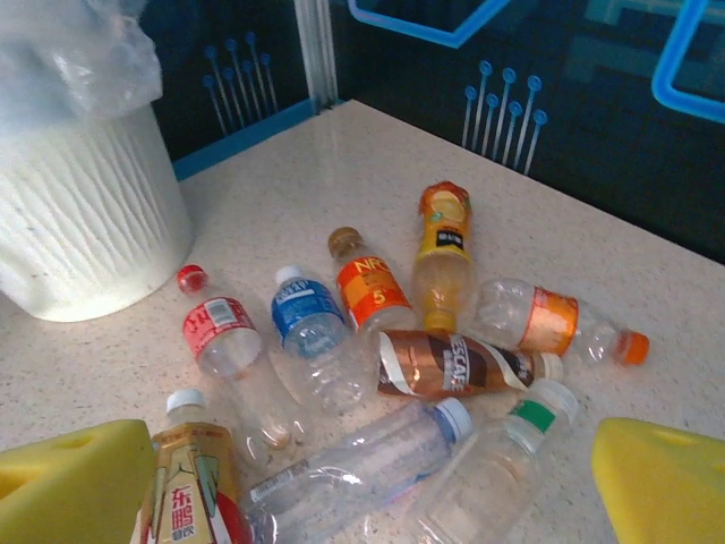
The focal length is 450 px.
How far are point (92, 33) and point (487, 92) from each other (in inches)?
18.49

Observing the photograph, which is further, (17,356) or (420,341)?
(17,356)

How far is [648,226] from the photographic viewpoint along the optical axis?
0.54m

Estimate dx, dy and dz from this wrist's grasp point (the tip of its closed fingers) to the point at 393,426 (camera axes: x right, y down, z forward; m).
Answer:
(0.021, 0.079, 0.244)

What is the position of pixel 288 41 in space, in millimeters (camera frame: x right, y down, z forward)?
(-131, -407, 762)

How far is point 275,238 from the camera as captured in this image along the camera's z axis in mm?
564

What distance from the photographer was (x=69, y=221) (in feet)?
1.31

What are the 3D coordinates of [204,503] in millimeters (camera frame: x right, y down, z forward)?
(-105, 150, 290)

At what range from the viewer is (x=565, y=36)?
0.49 meters

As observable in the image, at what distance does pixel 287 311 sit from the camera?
405mm

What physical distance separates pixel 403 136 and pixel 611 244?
0.35 meters

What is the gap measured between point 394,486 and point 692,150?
1.490 feet

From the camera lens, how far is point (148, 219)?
18.46 inches

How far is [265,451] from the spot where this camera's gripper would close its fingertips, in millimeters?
271

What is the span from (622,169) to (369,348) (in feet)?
1.26

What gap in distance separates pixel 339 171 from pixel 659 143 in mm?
403

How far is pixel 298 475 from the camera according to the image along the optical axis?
31.1cm

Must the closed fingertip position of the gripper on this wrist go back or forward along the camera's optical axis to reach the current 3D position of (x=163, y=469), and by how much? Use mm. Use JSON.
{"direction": "forward", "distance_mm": 214}

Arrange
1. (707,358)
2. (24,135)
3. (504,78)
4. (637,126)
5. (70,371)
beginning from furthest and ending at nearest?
(504,78) > (637,126) > (70,371) > (707,358) > (24,135)

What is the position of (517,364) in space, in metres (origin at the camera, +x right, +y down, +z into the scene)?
(0.131, 0.075, 0.379)

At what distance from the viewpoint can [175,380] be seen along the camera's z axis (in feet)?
1.41

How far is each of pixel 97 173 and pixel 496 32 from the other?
48.5cm

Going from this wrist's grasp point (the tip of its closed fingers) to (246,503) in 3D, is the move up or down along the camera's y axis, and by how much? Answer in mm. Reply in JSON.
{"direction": "down", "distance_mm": 123}

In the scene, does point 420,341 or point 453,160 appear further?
point 453,160

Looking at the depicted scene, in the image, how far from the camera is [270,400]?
0.36 metres

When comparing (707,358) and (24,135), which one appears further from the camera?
(707,358)

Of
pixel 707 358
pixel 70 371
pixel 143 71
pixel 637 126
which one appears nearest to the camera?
pixel 143 71
